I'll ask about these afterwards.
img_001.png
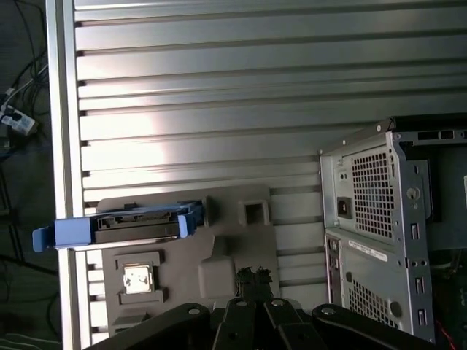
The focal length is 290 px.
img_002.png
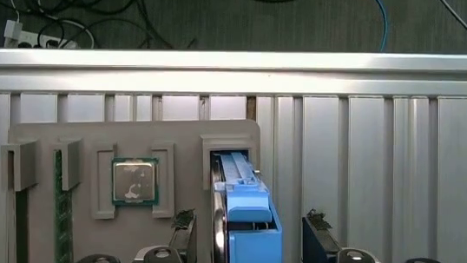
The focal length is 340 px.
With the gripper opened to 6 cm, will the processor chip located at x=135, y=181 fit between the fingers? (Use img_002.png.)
yes
